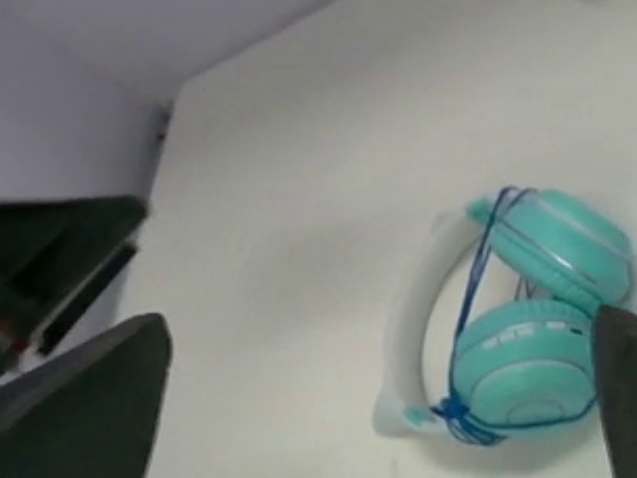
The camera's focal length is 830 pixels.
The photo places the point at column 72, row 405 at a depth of 11.4 centimetres.
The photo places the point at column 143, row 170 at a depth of 109.8 centimetres.
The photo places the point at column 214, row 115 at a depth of 96.0 centimetres.
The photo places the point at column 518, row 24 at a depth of 66.0 centimetres.
